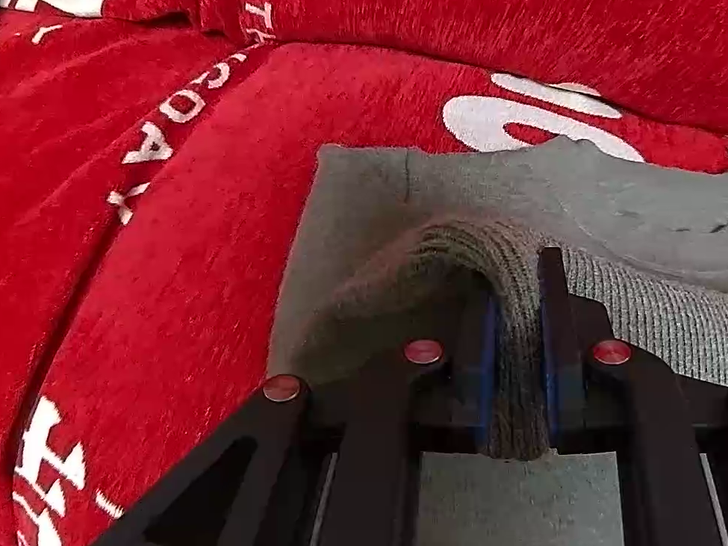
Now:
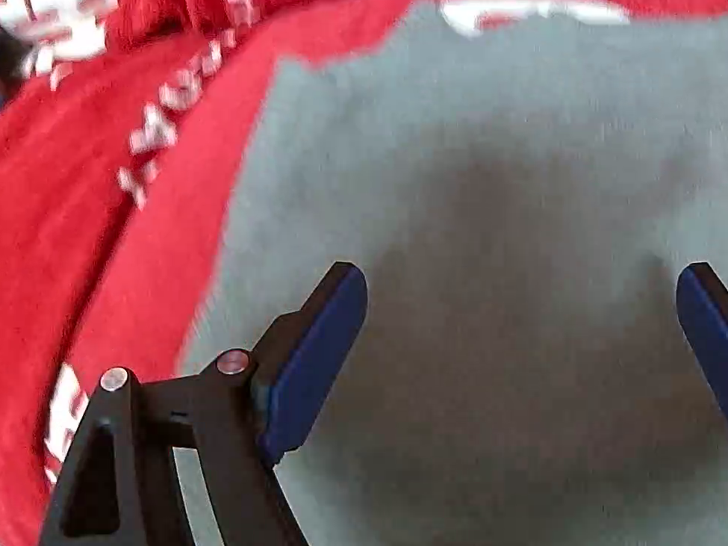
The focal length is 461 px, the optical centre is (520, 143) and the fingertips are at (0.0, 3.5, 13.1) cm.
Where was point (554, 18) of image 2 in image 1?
[582, 143]
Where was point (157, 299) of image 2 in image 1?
[148, 339]
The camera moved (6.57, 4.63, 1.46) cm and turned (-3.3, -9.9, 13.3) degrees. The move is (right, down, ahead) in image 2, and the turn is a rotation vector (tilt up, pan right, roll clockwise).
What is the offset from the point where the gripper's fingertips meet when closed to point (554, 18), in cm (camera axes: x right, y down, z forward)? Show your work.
In image 1: (582, 143)
Lens distortion: small
With the camera's turn undone = (582, 143) rotated by (3.3, 9.9, -13.3) degrees = (661, 92)
Shift in x = 661 - 554 = 107 px
Pixels from centre = 661 - 520 = 141 px
Depth = (focal length * move right - pixels from centre * move ahead) / shift = (461 * 6.57 - 141 * 1.46) / 107 = (3028.77 - 205.86) / 107 = 2822.91 / 107 = 26.4 cm
Right of the camera ~ 2.0 cm
Down from the camera ~ -7.4 cm
Offset = (right, down, depth) - fingertips = (2.0, -7.4, 26.4) - (0.0, 3.5, 13.1) = (2.0, -10.9, 13.3) cm
Is that point where the fingertips would close? no
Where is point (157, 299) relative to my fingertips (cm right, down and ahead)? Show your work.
In image 1: (148, 339)
Lens distortion: too large to triangulate
Depth ~ 15.7 cm
Right of the camera ~ -17.1 cm
Down from the camera ~ 7.3 cm
Offset = (right, down, depth) - fingertips = (-17.1, 7.3, 15.7) - (0.0, 3.5, 13.1) = (-17.1, 3.8, 2.6) cm
Is that point where the fingertips would close? no
